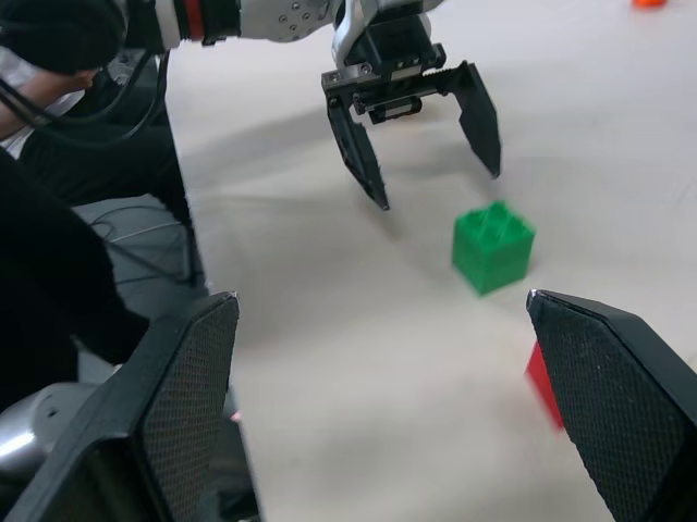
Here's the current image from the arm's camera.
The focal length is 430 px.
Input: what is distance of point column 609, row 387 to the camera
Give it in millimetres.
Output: I'd say 72 millimetres.
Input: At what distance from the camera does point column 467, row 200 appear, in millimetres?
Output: I'd estimate 286 millimetres.
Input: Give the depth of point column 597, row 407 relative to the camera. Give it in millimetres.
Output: Its depth is about 75 millimetres.
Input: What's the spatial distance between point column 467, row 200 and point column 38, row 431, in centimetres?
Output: ~34.0 centimetres
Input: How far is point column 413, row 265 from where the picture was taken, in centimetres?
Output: Point column 413, row 265 sits about 25.4 centimetres away.
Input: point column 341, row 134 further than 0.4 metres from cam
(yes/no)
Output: no
